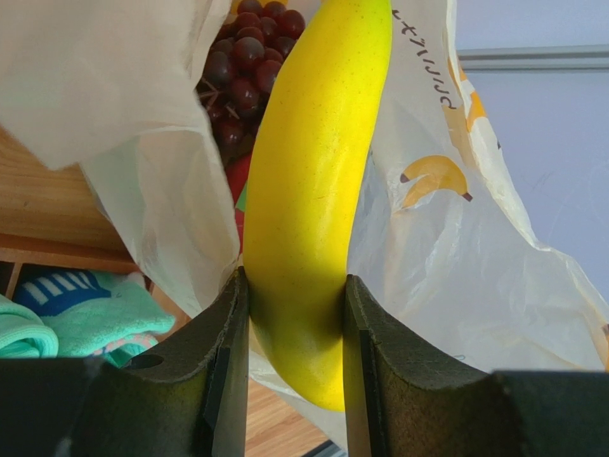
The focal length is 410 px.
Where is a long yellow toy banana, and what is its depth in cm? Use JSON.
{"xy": [309, 156], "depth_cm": 11.4}
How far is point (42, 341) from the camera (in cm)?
17.1
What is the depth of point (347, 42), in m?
0.109
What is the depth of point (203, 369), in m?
0.069
